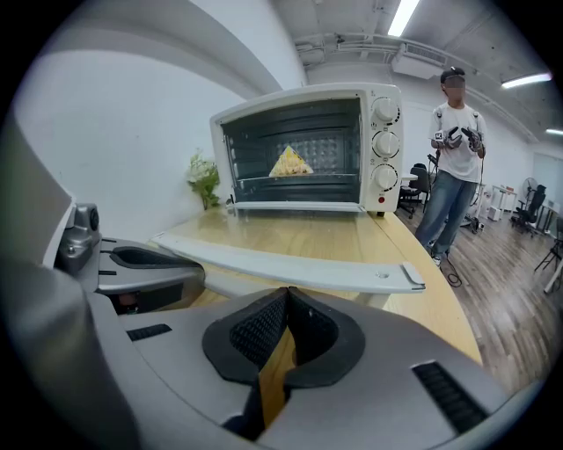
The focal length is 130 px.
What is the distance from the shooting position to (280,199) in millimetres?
327

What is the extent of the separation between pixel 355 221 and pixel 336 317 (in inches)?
9.50

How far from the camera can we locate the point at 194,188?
1.344ft

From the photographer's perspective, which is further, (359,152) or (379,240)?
(359,152)

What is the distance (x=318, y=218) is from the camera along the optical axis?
0.29 m

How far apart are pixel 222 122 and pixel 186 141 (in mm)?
227

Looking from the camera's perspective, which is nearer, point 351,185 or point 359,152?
point 359,152

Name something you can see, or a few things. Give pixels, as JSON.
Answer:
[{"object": "handle", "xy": [289, 269]}, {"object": "person", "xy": [453, 158]}]

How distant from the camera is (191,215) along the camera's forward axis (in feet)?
1.36

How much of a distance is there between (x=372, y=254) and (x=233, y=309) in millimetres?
188

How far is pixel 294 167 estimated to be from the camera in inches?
11.37

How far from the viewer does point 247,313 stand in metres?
0.07

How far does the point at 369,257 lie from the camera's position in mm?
167

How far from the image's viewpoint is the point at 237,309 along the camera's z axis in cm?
6.7

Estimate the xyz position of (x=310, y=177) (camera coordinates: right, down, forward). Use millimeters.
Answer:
(53, -106, 289)

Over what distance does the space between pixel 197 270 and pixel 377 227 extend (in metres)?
0.30

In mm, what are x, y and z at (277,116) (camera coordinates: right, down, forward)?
(-20, -238, 247)

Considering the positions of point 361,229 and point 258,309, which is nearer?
point 258,309
